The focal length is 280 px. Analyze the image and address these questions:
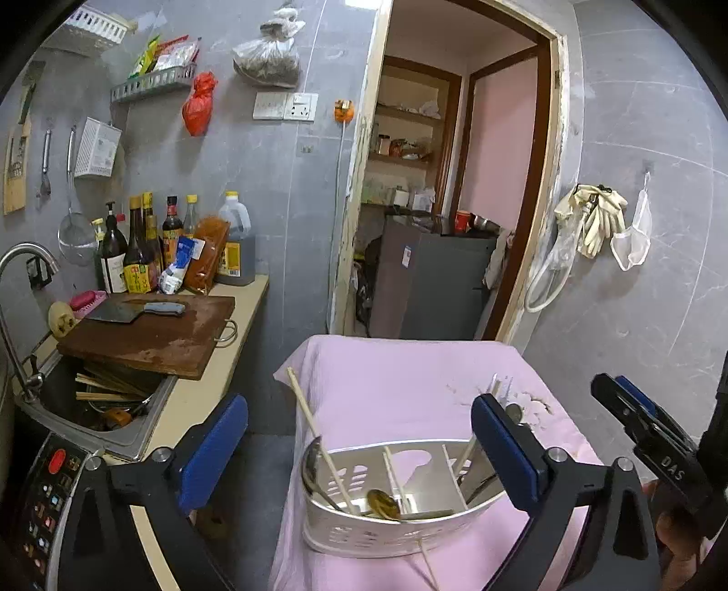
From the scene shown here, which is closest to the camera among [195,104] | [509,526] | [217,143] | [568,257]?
[509,526]

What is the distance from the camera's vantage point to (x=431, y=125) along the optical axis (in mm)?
1777

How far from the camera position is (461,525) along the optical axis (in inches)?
7.54

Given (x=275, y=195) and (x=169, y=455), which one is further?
(x=275, y=195)

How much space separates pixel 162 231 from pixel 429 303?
118.9cm

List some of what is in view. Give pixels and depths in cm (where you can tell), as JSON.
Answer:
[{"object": "pink-covered table", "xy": [409, 382], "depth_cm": 47.5}, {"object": "white slotted utensil holder", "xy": [391, 527], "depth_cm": 15.5}, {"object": "wooden cutting board", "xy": [154, 332], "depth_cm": 42.2}, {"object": "sink", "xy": [100, 404]}, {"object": "cleaver", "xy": [136, 312], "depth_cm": 45.9}, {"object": "doorway", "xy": [455, 182], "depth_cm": 178.6}]

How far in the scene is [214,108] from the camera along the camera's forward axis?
53.9 centimetres

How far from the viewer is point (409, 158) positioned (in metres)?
1.858

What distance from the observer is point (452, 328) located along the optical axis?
1.476 m

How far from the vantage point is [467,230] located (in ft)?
4.415

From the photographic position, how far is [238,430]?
0.323 ft

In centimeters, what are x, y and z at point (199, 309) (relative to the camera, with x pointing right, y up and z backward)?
(-33.5, 1.4, -51.9)

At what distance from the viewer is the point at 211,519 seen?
682 millimetres

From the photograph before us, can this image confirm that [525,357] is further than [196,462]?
Yes

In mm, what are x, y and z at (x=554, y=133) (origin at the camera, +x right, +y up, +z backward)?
(734, 689, -685)

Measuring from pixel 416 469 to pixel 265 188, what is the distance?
743 mm

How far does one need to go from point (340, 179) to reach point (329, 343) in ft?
1.556

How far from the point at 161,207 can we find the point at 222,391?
64.0 cm
